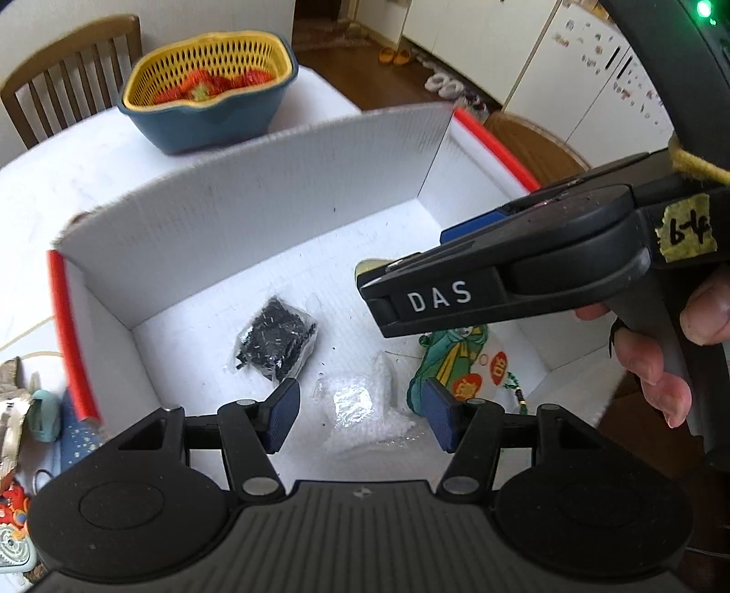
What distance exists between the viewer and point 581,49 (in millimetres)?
1024

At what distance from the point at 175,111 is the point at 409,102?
6.195 ft

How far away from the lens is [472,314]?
10.1cm

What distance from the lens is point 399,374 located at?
236mm

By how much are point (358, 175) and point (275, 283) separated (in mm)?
103

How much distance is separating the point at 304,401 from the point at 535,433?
161 mm

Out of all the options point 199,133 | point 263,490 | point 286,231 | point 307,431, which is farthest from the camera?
point 199,133

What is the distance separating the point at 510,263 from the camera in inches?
3.29

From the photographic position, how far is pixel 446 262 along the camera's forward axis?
0.10 meters

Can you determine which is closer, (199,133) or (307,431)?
(307,431)

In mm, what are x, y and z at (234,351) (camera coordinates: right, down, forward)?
(-87, 33, 223)

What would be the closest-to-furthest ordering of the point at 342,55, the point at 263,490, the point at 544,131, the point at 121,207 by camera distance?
the point at 263,490 → the point at 121,207 → the point at 544,131 → the point at 342,55

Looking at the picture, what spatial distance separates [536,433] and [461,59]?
228.7 cm

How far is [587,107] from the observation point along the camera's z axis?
1.19 metres

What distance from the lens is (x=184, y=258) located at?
20.3 centimetres

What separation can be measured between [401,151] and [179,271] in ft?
0.61

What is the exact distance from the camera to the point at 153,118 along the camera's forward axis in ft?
0.76

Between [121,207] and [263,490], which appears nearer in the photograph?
[263,490]

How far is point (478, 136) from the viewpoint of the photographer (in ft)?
0.73

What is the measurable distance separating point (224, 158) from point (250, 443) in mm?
151

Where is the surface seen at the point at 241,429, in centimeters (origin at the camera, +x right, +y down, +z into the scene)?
(-3.2, 3.3, 8.3)

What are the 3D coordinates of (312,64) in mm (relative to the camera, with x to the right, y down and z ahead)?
(-318, -1572, 1822)

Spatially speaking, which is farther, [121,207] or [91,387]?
[121,207]
